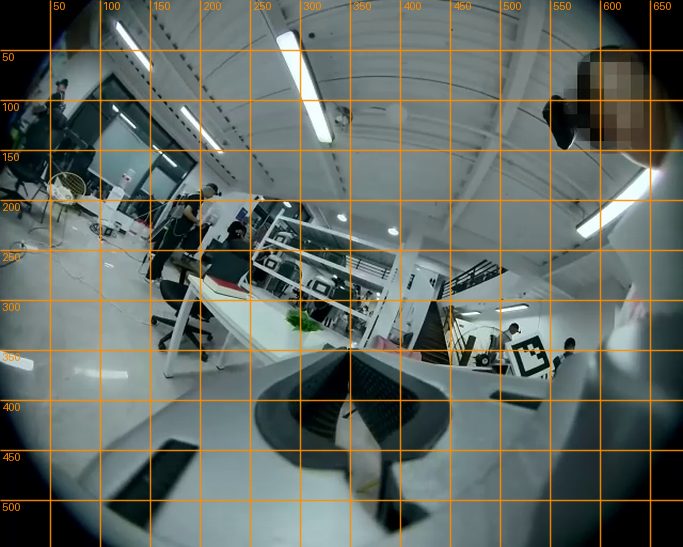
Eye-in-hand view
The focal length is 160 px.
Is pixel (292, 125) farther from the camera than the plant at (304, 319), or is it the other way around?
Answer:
Pixel (292, 125)
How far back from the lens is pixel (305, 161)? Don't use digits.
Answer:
Two hundred thirty-six centimetres
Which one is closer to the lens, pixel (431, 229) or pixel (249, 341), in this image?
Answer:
Pixel (249, 341)
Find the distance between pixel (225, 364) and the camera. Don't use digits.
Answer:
One hundred seventeen centimetres
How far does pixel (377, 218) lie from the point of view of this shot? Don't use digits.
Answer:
Two hundred sixty-three centimetres
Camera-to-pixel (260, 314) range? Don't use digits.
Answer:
Eighty-eight centimetres
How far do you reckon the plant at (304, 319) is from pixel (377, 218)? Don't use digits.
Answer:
Two hundred thirty-six centimetres
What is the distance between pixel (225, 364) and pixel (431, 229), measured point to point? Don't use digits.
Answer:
Three hundred fourteen centimetres
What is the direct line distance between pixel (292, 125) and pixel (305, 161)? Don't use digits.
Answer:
Sixty-seven centimetres
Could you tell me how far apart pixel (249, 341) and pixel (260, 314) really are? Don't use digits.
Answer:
Thirty-five centimetres
